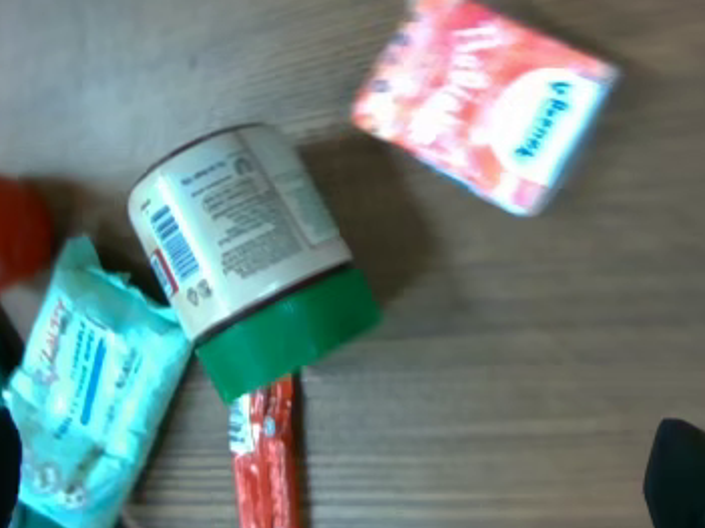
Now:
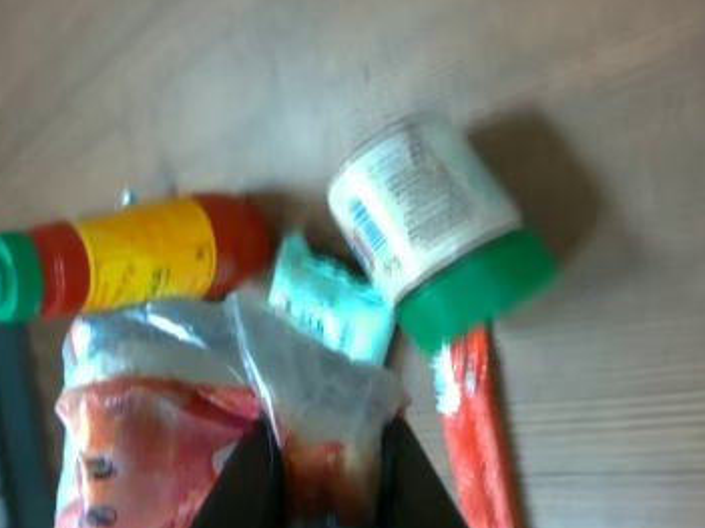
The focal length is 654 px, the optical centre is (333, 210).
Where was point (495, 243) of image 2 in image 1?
[318, 282]
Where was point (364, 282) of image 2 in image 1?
[162, 301]
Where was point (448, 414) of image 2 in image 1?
[242, 454]
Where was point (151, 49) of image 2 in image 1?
out of view
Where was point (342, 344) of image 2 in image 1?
[124, 374]
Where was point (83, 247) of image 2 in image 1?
out of view
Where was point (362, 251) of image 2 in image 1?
[164, 268]
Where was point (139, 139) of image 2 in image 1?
out of view
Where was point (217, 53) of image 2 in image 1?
[11, 4]
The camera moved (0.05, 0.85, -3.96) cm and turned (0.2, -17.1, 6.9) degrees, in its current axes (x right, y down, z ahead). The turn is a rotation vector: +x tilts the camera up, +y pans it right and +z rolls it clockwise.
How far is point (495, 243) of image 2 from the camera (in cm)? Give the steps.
Same point in image 1: (318, 282)
Lens distortion: small
Corrected for the turn = (318, 282) rotated by (-0.2, 17.1, -6.9) degrees = (527, 277)
Parallax in y = 277 - 243 = 34 px
Pixels from centre = 277 - 210 = 67 px
Depth = (focal length · move down - pixels from centre · move ahead) / parallax = (654 · 0.85 - 67 · (-3.96)) / 34 = (555.9 - (-265.32)) / 34 = 821.22 / 34 = 24.2 cm
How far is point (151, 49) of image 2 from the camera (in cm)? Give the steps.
Same point in image 1: out of view, so can't triangulate
Depth ≈ 44.5 cm
